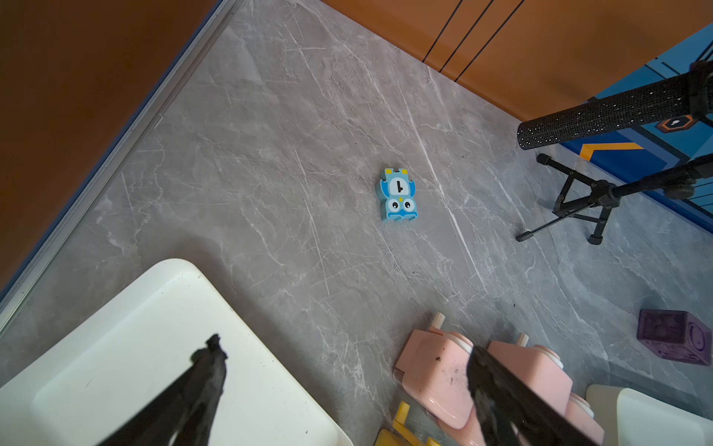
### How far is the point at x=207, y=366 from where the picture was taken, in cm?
roughly 9.0 cm

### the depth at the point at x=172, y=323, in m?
roughly 0.260 m

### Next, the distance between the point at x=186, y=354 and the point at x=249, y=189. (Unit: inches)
roughly 7.1 in

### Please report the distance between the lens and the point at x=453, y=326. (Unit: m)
roughly 0.343 m

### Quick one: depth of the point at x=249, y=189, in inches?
roughly 12.4 in

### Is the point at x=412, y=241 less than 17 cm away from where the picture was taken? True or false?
false

